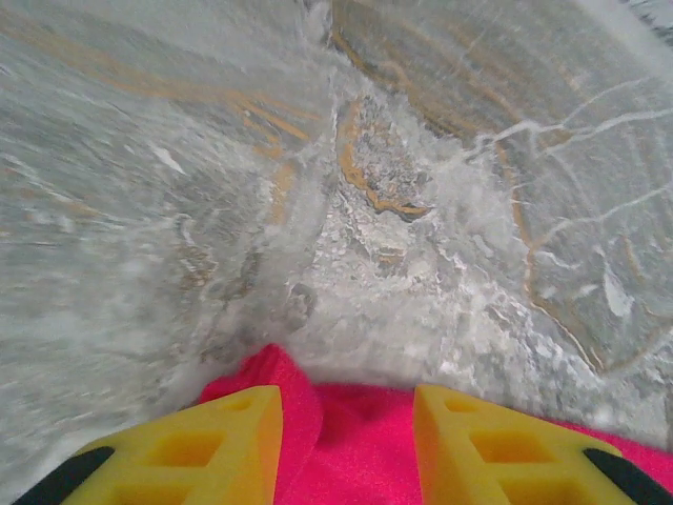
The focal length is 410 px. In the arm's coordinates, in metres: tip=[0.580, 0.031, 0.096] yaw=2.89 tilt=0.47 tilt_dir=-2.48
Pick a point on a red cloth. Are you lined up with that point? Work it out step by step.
Red cloth: at (347, 452)
Where the gripper would land: (293, 330)
Offset right in the picture ≈ 0.020 m
Offset up in the picture ≈ -0.051 m
Picture right, in the arm's axes = (cos(yaw), sin(yaw)) = (cos(2.89), sin(2.89)) = (-0.969, 0.249)
Picture up, in the arm's axes = (-sin(yaw), cos(yaw)) = (-0.249, -0.969)
Move = offset right · picture right + offset up · picture up = 0.020 · (-0.969, 0.249) + (-0.051) · (-0.249, -0.969) = (-0.007, 0.054) m
Target = tip + move = (0.580, 0.031) + (-0.007, 0.054) = (0.573, 0.085) m
Length of the move = √((-0.007)² + 0.054²) = 0.054 m
Lined up (within 0.02 m)? 0.054 ≥ 0.02, so no
